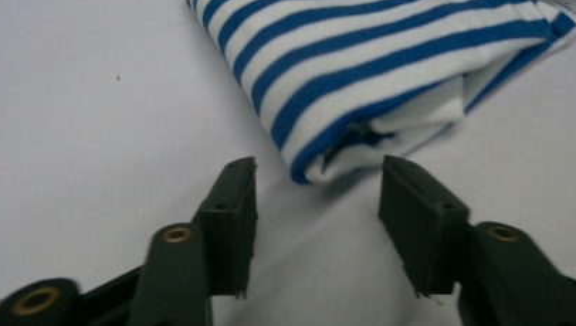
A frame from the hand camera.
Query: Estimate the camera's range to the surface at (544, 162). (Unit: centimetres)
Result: Estimated at 12 centimetres.
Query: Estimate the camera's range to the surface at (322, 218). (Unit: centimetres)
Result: Estimated at 11 centimetres.
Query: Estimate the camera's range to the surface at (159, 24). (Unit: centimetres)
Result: Estimated at 18 centimetres.
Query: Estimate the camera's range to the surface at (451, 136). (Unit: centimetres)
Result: Estimated at 13 centimetres.
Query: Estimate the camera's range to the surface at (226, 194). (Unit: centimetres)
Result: Estimated at 7 centimetres.
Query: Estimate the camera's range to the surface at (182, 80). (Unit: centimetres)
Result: Estimated at 15 centimetres.
